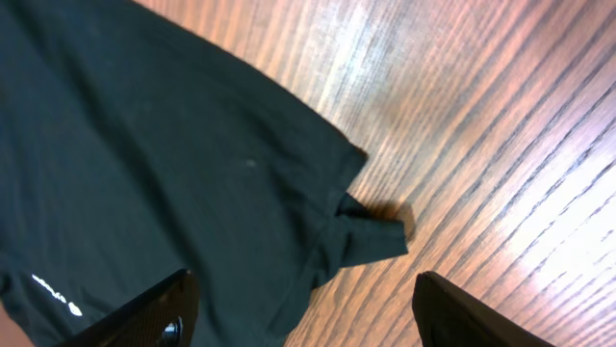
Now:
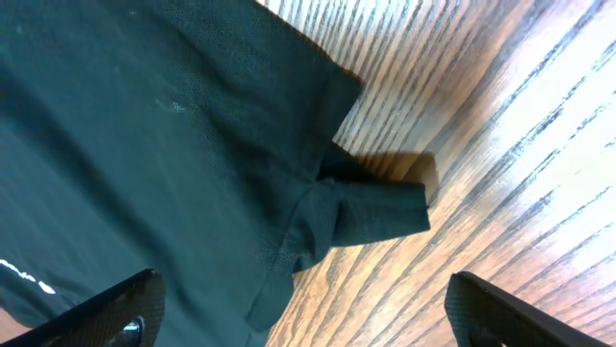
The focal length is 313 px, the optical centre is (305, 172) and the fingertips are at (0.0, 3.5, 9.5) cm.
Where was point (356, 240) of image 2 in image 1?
[358, 261]
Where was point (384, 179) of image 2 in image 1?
[379, 218]
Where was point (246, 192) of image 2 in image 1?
[287, 221]
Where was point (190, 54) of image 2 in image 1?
[264, 133]
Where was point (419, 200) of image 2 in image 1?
[400, 231]
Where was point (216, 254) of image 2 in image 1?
[249, 274]
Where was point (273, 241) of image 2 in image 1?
[301, 259]
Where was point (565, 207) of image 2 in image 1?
[494, 242]
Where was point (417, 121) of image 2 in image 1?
[400, 182]
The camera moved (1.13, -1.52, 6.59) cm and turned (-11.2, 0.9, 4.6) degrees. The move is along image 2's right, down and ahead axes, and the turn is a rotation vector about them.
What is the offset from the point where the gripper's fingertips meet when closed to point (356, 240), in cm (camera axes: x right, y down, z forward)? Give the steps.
Match in image 1: (358, 261)
Lens distortion: small
With the camera's turn undone = (358, 261) rotated by (11.2, -0.9, -4.6) degrees = (356, 193)
Parallax in y = 193 − 240 = -47 px
Pixels from centre = 193 − 172 = 21 px
Depth = (focal length × move down − pixels from centre × move ahead) ÷ parallax = (313 × (-1.52) − 21 × 6.59) ÷ (-47) = (-475.76 − 138.39) ÷ (-47) = -614.15 ÷ (-47) = 13.1 cm
Right of the camera = (x − centre x) × depth ÷ focal length = (356 − 305) × 13.1 ÷ 313 = 2.1 cm
Down from the camera = (y − centre y) × depth ÷ focal length = (240 − 172) × 13.1 ÷ 313 = 2.8 cm
From the fingertips = (right, down, depth) − fingertips = (2.1, 2.8, 13.1) − (0.0, 3.5, 9.5) = (2.1, -0.7, 3.6) cm
If I closed now, would that point be between the fingertips? no
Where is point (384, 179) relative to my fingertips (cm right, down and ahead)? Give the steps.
Match in image 1: (379, 218)
Lens distortion: small
With the camera's turn undone = (379, 218) rotated by (11.2, -0.9, -4.6) degrees = (374, 151)
Parallax in y = 151 − 179 = -28 px
Pixels from centre = 151 − 172 = -21 px
Depth = (focal length × move down − pixels from centre × move ahead) ÷ parallax = (313 × (-1.52) − (-21) × 6.59) ÷ (-28) = (-475.76 − (-138.39)) ÷ (-28) = -337.37 ÷ (-28) = 12.0 cm
Right of the camera = (x − centre x) × depth ÷ focal length = (384 − 305) × 12.0 ÷ 313 = 3.0 cm
Down from the camera = (y − centre y) × depth ÷ focal length = (179 − 172) × 12.0 ÷ 313 = 0.3 cm
From the fingertips = (right, down, depth) − fingertips = (3.0, 0.3, 12.0) − (0.0, 3.5, 9.5) = (3.0, -3.2, 2.5) cm
If I closed now, would that point be between the fingertips? no
